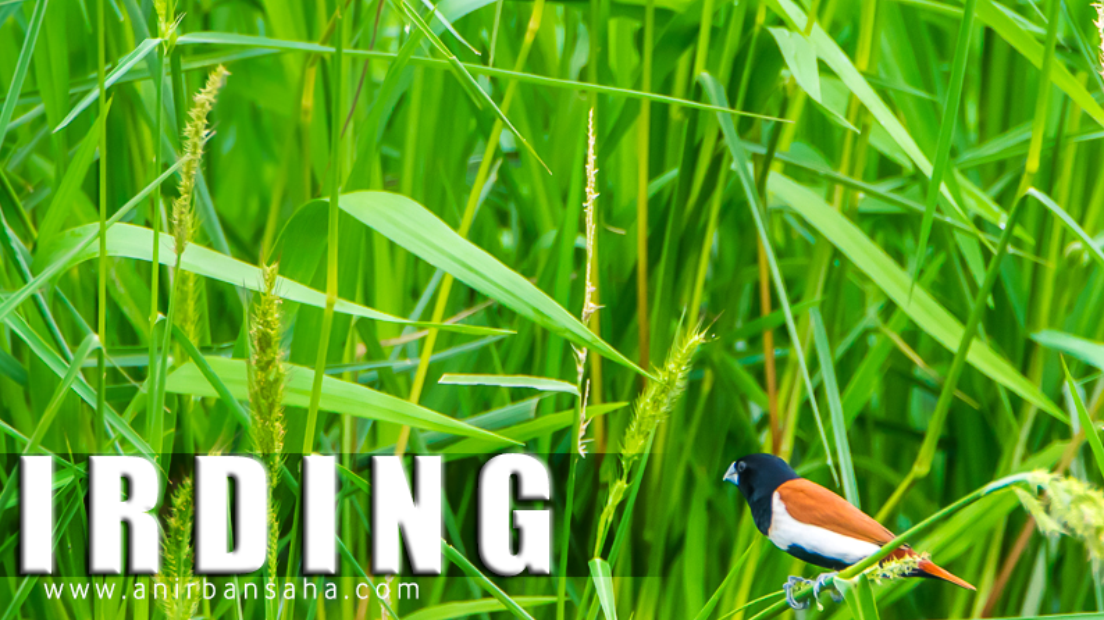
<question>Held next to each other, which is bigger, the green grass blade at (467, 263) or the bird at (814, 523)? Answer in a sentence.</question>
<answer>Taking the green grass blade at (467, 263) and the bird at (814, 523) at their real sizes, the bigger is the green grass blade.</answer>
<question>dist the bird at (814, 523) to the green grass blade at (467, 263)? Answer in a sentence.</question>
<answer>Measured point to point, the bird at (814, 523) and the green grass blade at (467, 263) are 0.196 meters apart.</answer>
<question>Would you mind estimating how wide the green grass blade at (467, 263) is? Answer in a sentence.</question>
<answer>The width of the green grass blade at (467, 263) is 0.016 meters.</answer>
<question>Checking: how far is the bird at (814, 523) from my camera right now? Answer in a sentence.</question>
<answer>The bird at (814, 523) sits 0.511 meters from the camera.</answer>
